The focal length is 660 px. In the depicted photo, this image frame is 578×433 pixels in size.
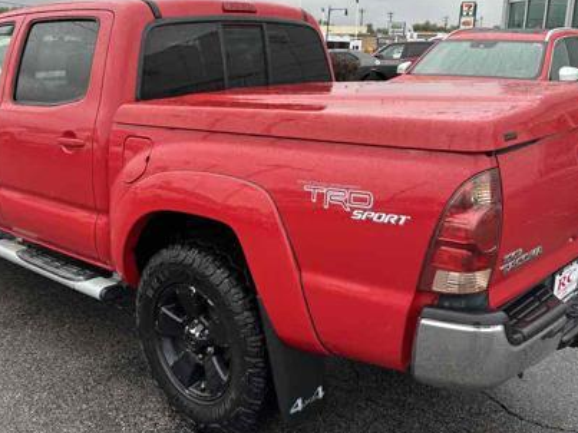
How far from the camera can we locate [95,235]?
3.22 m

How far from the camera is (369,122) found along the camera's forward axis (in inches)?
84.5

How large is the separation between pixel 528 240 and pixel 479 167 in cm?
45

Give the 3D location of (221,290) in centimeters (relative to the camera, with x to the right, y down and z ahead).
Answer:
(-27, 29, 263)

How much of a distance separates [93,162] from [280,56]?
1.40 m

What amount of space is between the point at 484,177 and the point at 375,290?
1.65 ft

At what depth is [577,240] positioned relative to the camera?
8.86 feet

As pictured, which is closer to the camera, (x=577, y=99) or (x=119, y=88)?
(x=577, y=99)

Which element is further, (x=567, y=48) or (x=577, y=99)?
(x=567, y=48)

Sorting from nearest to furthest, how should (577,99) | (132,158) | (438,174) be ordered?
1. (438,174)
2. (577,99)
3. (132,158)

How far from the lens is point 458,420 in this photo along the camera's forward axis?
124 inches

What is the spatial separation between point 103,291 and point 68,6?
1.54 metres

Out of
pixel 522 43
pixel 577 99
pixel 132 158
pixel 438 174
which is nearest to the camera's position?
pixel 438 174

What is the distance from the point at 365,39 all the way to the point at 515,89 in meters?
64.4

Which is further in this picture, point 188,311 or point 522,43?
point 522,43

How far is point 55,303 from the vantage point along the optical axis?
4339mm

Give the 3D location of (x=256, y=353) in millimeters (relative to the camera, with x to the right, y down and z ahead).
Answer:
(-131, 537, 2619)

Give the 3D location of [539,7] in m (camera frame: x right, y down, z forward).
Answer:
(6.95, -5.80, 18.51)

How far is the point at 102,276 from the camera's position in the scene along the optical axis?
11.2ft

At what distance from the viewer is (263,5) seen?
3.79m

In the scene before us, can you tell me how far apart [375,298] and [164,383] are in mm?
1302

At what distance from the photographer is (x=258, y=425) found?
3009mm

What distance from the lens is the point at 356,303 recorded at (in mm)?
2225
